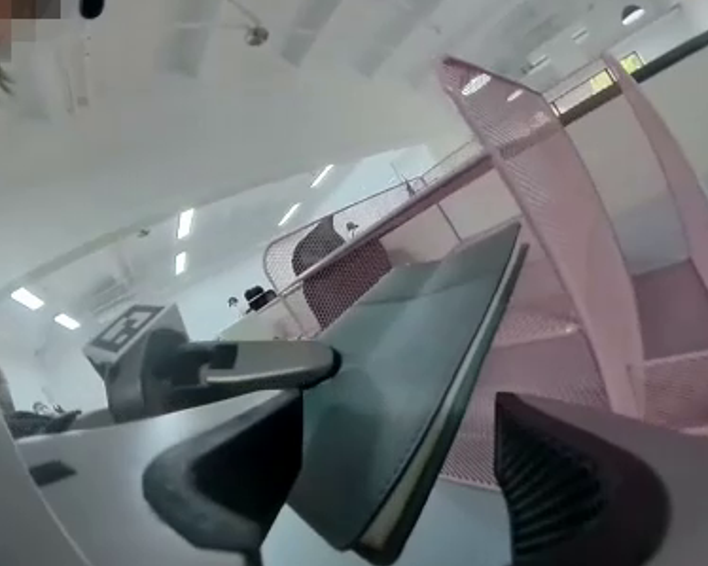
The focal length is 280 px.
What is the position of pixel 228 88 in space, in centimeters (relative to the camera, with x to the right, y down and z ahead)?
(-142.1, -204.8, 259.5)

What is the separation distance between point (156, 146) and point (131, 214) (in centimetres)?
67.1

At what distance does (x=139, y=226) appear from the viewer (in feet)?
7.378

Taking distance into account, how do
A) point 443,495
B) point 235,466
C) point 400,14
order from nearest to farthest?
point 235,466
point 443,495
point 400,14

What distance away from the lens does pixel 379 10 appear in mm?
2564

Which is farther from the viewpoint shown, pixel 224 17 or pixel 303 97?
pixel 303 97

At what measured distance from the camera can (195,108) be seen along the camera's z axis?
2433 mm

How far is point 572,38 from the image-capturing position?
9.641ft

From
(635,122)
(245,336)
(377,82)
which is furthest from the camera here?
(377,82)

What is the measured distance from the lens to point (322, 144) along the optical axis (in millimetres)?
3347

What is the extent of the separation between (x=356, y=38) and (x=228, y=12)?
5.761 feet

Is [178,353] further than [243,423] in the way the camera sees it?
Yes

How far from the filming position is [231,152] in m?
2.686

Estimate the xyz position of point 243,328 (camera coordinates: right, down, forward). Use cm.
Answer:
(-64.8, 26.9, 165.1)

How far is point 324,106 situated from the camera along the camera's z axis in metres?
3.320

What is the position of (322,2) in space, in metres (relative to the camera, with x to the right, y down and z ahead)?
(-0.446, -2.999, 2.281)

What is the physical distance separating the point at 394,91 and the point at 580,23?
3.563 meters

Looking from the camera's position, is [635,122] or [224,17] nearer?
[635,122]

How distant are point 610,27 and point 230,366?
20.665 feet

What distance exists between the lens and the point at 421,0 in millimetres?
2508

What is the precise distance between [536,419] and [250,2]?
11.515 feet

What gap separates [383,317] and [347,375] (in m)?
0.057

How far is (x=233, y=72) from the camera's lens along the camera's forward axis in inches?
102.61
